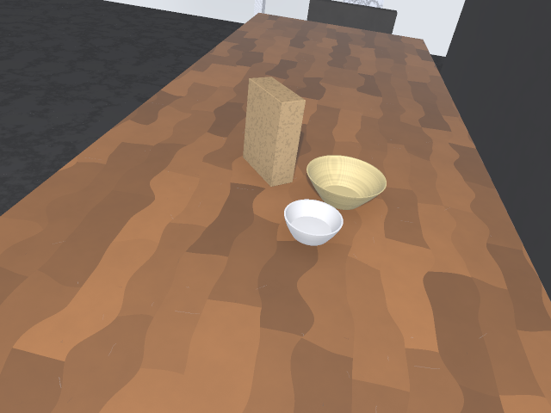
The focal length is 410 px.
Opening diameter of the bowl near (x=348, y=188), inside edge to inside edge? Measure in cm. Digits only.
11.8
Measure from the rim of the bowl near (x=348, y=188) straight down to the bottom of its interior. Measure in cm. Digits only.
4.0
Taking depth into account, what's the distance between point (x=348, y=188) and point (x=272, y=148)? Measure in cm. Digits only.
14.4
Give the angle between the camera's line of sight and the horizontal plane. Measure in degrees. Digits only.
35
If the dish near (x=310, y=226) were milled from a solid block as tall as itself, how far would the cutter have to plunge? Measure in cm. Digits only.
2.1
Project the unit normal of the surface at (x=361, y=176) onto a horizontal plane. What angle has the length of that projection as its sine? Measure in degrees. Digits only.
55
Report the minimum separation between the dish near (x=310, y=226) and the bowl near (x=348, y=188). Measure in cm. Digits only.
1.4
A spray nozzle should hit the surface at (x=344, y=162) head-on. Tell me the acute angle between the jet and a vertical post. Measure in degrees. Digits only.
58
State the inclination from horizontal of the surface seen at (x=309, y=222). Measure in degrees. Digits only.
0
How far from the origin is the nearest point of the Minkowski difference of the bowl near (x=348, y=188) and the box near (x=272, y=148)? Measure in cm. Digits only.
2.1
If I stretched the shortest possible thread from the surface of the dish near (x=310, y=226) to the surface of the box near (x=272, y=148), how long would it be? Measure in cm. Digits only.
8.0
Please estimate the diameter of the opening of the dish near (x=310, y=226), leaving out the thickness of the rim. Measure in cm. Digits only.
7.5
